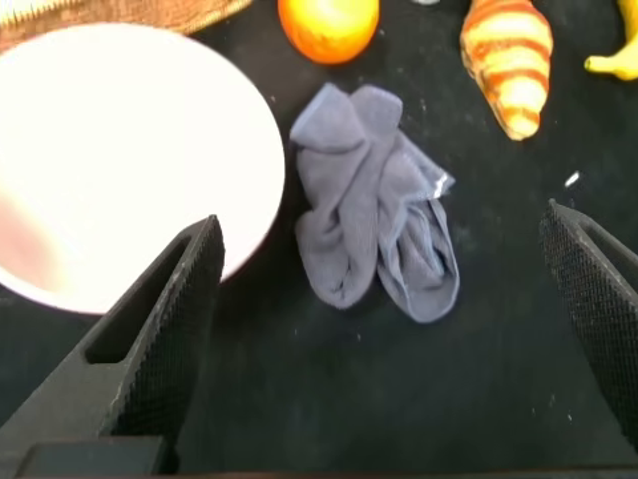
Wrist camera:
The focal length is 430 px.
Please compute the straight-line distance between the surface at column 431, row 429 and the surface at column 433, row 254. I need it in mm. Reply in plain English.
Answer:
Approximately 110 millimeters.
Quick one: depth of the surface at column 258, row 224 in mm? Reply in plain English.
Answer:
Its depth is about 222 millimeters.
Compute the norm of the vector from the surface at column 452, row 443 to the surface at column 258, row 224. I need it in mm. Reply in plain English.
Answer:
It comes to 186 millimeters.
